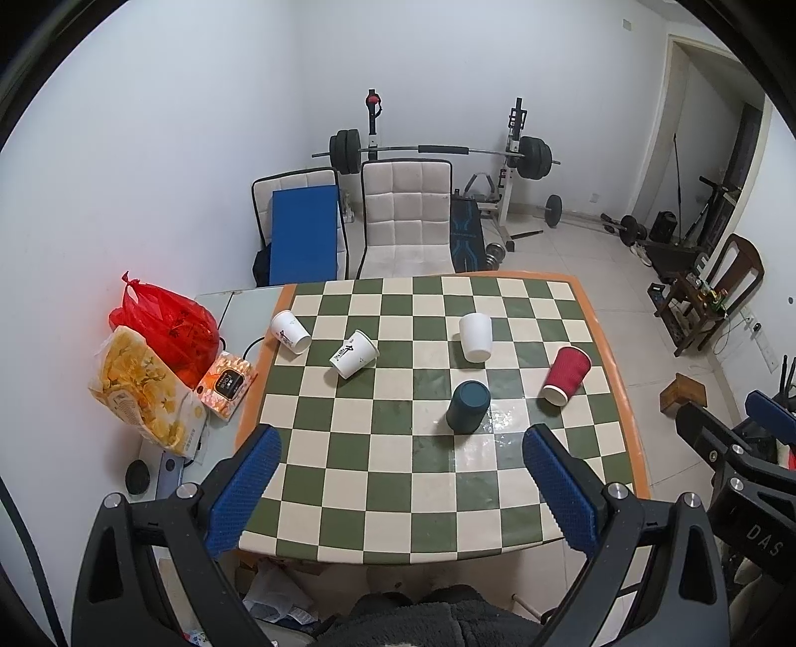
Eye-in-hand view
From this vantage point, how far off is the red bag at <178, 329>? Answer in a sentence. The camera is 55.7 cm from the red bag at <178, 329>.
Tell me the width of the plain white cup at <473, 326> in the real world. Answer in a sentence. It measures about 6.8 cm.
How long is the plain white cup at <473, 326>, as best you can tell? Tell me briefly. around 10.7 cm
